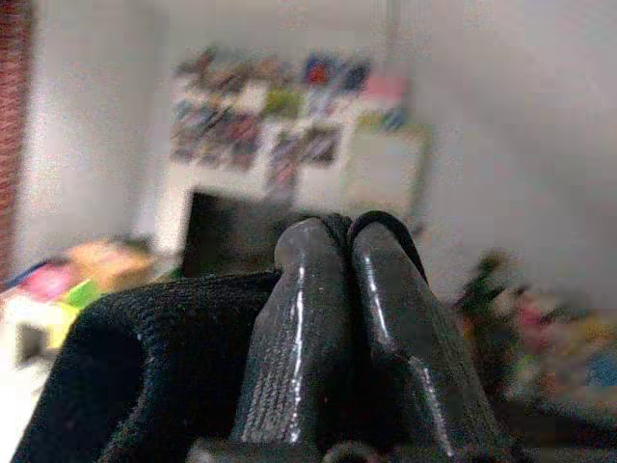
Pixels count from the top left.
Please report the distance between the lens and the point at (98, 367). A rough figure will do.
Roughly 0.07 metres from the viewpoint.
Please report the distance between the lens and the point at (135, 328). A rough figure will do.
Roughly 0.06 metres from the viewpoint.
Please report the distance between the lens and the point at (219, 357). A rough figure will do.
Roughly 0.06 metres from the viewpoint.
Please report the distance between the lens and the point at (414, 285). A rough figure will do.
Roughly 0.07 metres from the viewpoint.
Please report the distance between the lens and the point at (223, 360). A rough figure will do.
Roughly 0.06 metres from the viewpoint.
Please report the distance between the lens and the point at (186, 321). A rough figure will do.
Roughly 0.06 metres from the viewpoint.
